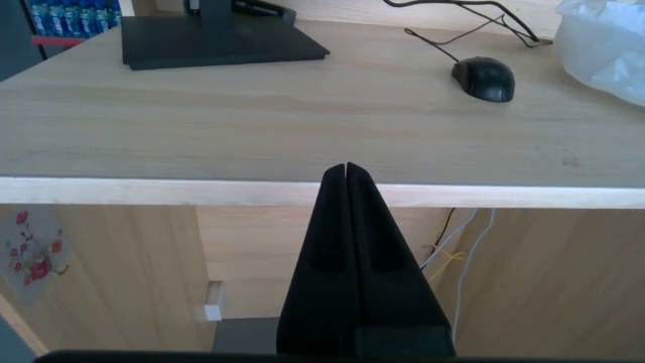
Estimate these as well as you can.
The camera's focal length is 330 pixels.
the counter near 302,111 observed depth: 30.0 cm
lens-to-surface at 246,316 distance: 106.9 cm
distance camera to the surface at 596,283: 56.9 cm
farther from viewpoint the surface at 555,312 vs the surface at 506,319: The surface at 506,319
